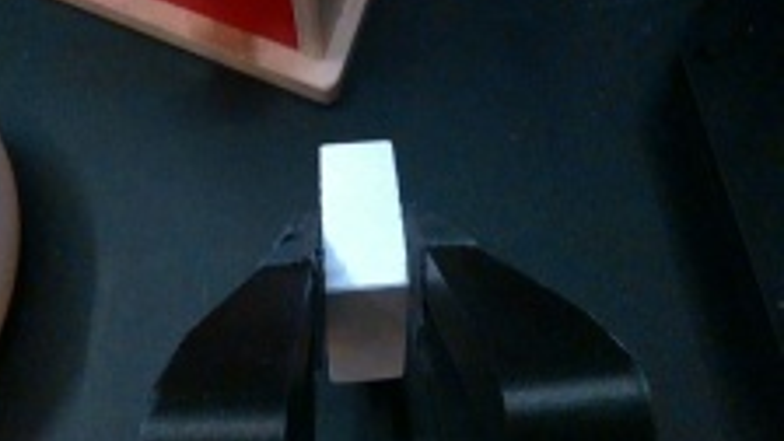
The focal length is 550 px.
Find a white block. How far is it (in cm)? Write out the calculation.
Location: (365, 253)
Endpoints: (326, 263), (403, 259)
Size in the image = √((403 − 326)² + (263 − 259)²) = 77 px
Physical size ≈ 1.7 cm
Distance = focal length × physical size ÷ size in the image = 550 × 1.7 ÷ 77 = 12.1 cm
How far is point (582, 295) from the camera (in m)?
0.177
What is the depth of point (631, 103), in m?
0.200
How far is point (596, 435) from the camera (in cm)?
7.2
